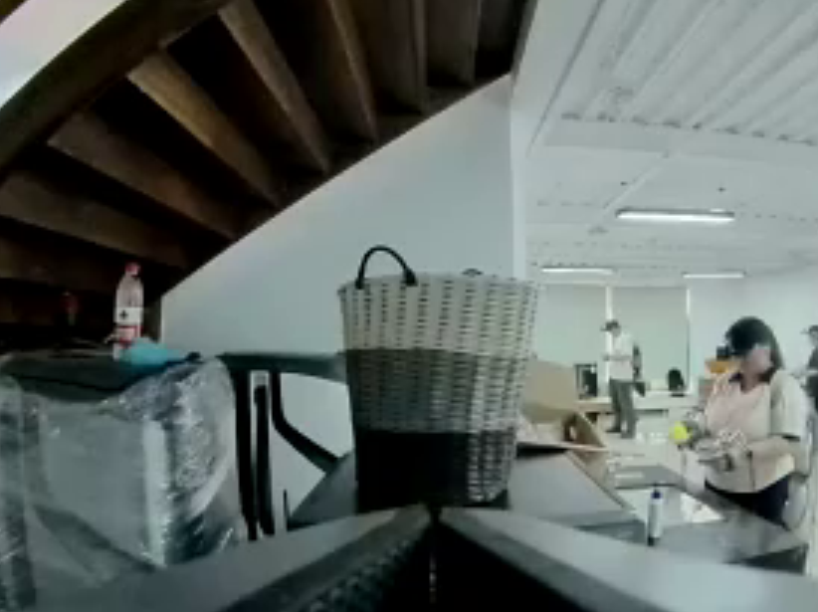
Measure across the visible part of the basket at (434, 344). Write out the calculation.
Physical span ~ 33.7 cm
Edge pixels: (349, 378), (528, 369)
Span in the image = sqrt((528 - 349)**2 + (378 - 369)**2) = 179 px
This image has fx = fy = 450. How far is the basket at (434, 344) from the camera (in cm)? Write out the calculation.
Distance from the camera = focal length * physical span / span in the image = 450 * 33.7 / 179 = 84.7 cm
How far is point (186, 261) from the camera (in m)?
2.075
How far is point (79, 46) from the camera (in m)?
0.896
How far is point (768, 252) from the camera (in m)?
3.923
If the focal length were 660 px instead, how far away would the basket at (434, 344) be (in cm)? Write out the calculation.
Distance from the camera = focal length * physical span / span in the image = 660 * 33.7 / 179 = 124.3 cm
